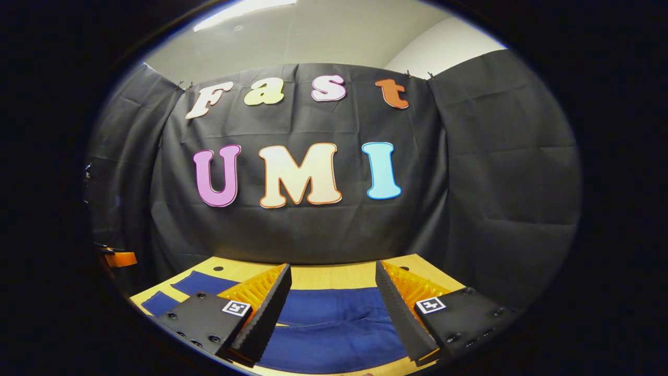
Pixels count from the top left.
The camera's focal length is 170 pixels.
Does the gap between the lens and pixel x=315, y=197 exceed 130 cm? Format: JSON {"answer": false}
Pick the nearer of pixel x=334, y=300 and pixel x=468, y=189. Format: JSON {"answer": "pixel x=334, y=300"}
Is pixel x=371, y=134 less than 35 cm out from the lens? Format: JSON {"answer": false}
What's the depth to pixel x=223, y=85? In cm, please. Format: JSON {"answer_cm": 70.8}
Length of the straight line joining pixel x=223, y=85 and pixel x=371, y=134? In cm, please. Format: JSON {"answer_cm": 103.9}
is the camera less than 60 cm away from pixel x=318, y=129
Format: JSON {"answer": false}
